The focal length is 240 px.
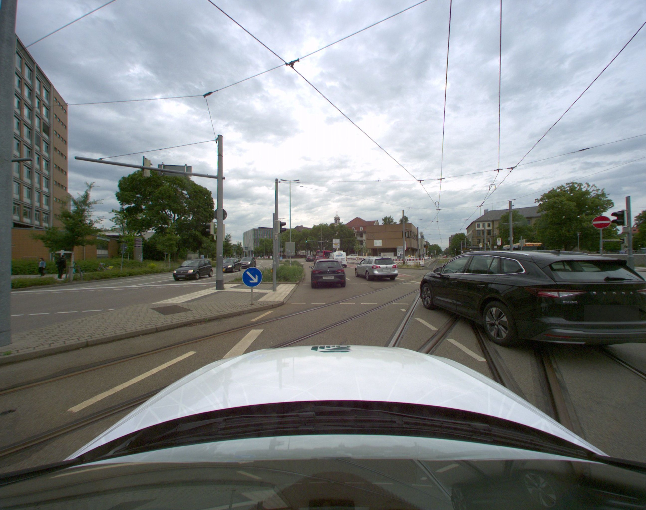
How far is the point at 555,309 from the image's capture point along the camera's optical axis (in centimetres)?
319

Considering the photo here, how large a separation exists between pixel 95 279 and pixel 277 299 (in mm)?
19498

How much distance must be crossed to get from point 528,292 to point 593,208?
8943cm

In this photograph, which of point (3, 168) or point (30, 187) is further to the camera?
point (30, 187)

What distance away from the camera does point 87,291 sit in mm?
12944

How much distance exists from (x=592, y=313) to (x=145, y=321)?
25.9 ft

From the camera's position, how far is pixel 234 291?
36.0 feet

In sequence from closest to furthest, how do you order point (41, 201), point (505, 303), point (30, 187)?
point (505, 303), point (30, 187), point (41, 201)

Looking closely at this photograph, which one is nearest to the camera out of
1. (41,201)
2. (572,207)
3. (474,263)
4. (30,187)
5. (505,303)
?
(505,303)

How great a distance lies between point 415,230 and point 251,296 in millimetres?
49440

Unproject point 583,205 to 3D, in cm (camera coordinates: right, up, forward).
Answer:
(6705, 1254, 6322)

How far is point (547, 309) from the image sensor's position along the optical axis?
329 cm

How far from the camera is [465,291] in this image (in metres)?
4.84

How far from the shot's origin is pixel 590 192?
63294mm

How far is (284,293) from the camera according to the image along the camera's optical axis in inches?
415

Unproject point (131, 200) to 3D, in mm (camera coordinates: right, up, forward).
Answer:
(-38043, 10273, 46996)

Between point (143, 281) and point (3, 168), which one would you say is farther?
point (143, 281)

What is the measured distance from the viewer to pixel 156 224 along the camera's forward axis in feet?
143

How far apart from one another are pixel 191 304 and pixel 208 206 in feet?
158

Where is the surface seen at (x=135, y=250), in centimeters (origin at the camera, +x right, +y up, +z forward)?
(-2566, 35, 3228)

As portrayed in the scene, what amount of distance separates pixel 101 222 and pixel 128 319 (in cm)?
1930

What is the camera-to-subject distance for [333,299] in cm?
863
